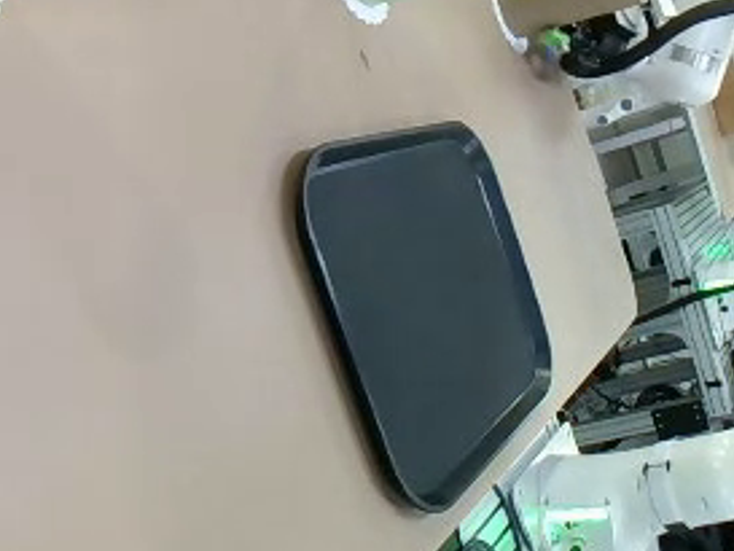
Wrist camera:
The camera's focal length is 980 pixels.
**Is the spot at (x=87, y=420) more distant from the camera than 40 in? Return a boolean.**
False

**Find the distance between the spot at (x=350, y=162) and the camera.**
About 27 in

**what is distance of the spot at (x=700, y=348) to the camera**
About 98 in

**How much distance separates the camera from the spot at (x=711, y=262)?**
About 102 in

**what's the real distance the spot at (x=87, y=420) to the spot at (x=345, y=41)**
About 16 in

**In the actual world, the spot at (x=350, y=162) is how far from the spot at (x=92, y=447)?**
About 13 in

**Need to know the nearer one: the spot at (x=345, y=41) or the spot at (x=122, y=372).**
The spot at (x=122, y=372)

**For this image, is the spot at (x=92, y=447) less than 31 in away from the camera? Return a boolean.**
True

